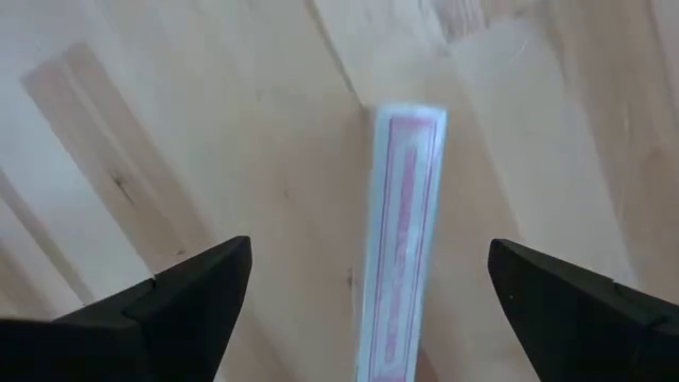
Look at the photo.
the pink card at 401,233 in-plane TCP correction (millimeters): 7 to the right, 10 up
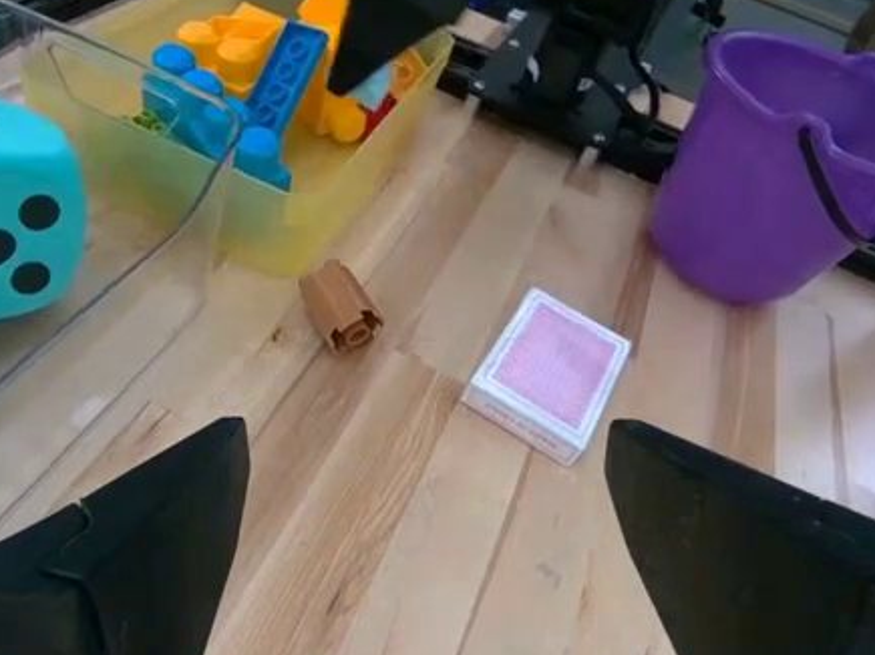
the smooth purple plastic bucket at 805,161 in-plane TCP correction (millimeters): 216 to the right, 27 up
